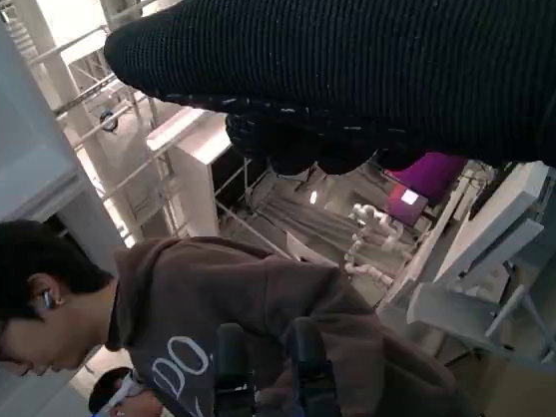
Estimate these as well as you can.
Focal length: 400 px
Tell me how far into the scene the surface at (69, 159) sits, measured from the camera. I need it in feet. Reply in plain English. 6.4 ft from the camera.
Tell me how far into the scene the surface at (25, 168) sits, measured from the camera. I need it in feet. Reply in plain English. 6.2 ft from the camera.
Tell me how far into the scene the surface at (21, 168) sits, measured from the camera. I need it in feet. Reply in plain English. 6.2 ft from the camera.
Tell me how far into the scene the surface at (21, 185) sits, measured from the camera. I need it in feet. Reply in plain English. 6.1 ft from the camera.
